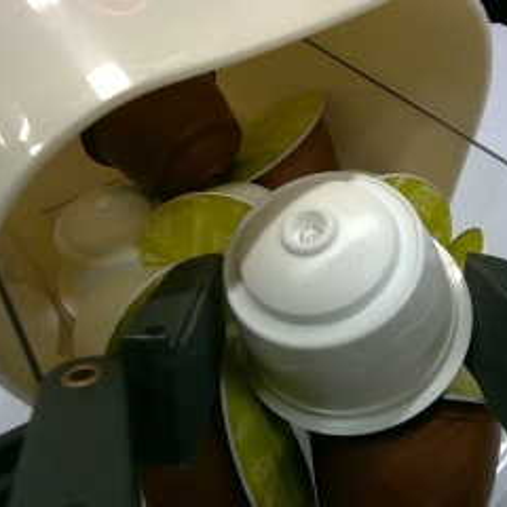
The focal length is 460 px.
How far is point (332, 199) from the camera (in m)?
0.08
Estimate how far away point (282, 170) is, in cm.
14.9
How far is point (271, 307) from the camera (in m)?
0.08
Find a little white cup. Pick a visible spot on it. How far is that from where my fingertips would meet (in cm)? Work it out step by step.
Where the fingertips would meet: at (345, 284), depth ≈ 11.4 cm
Little white cup: at (347, 290), depth ≈ 7.4 cm
Forward = object depth - fingertip depth = 7.4 - 11.4 = -4.0 cm
Right of the fingertips ≈ -0.3 cm
Down from the fingertips ≈ -0.2 cm
Total distance = √(forward² + right² + down²) = √((-4.0)² + (-0.3)² + (-0.2)²) = 4.0 cm
